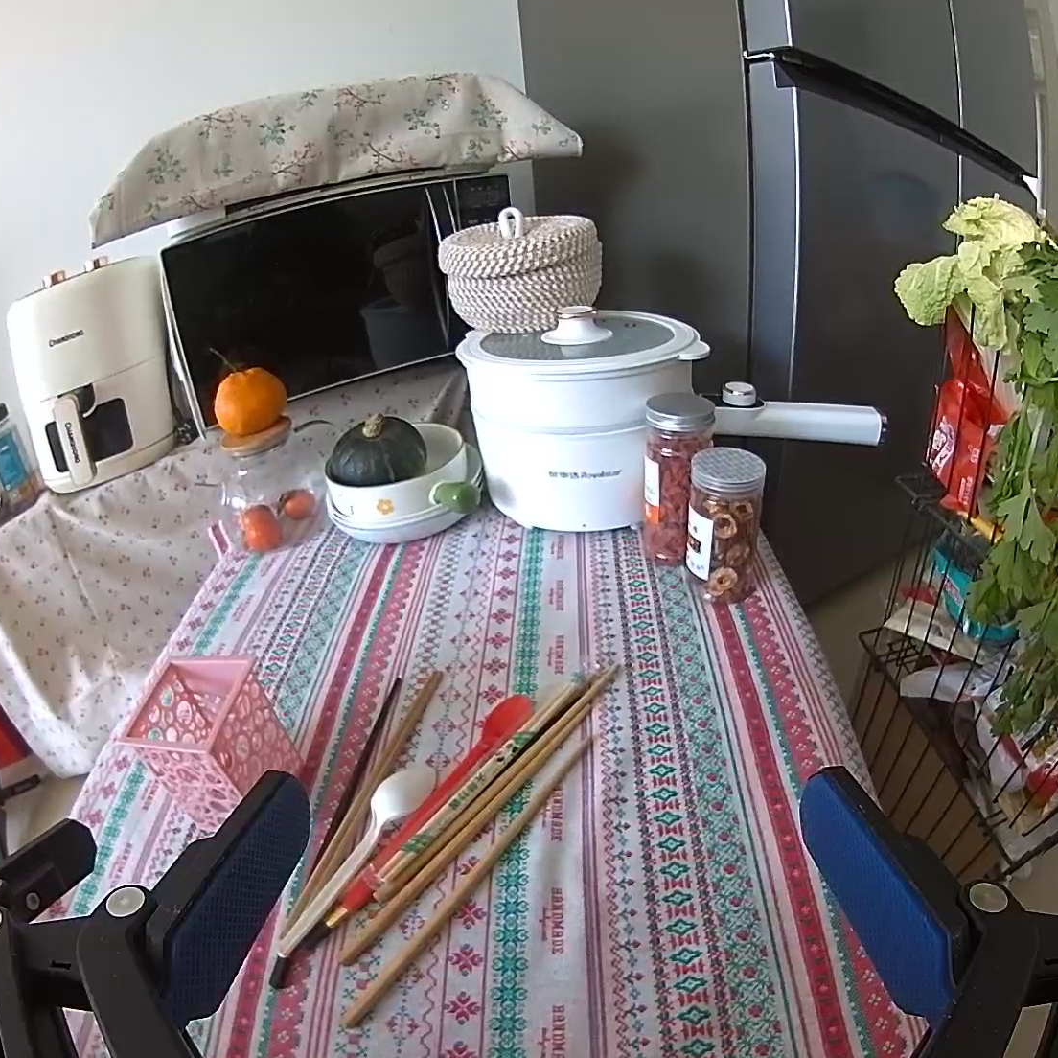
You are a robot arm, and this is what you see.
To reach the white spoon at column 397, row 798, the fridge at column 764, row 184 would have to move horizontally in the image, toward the left.
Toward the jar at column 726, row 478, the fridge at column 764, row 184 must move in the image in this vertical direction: down.
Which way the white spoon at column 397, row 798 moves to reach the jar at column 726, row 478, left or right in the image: right.
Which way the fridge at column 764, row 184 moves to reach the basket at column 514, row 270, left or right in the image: left.
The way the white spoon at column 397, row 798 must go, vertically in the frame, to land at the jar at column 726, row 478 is up.
